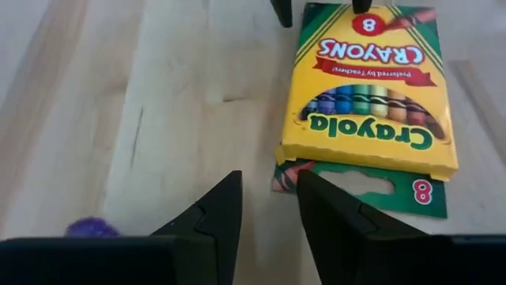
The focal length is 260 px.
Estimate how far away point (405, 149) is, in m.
0.102
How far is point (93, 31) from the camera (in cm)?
17.4
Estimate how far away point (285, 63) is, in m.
0.146
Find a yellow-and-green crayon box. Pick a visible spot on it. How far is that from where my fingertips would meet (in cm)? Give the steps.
Where the fingertips would meet: at (276, 186), depth ≈ 10.9 cm
Yellow-and-green crayon box: at (368, 119), depth ≈ 10.9 cm
Forward = object depth - fingertip depth = 10.9 - 10.9 = 0.0 cm
Right of the fingertips ≈ 3.9 cm
Down from the fingertips ≈ -2.8 cm
Distance = √(forward² + right² + down²) = √(0.0² + 3.9² + (-2.8)²) = 4.8 cm
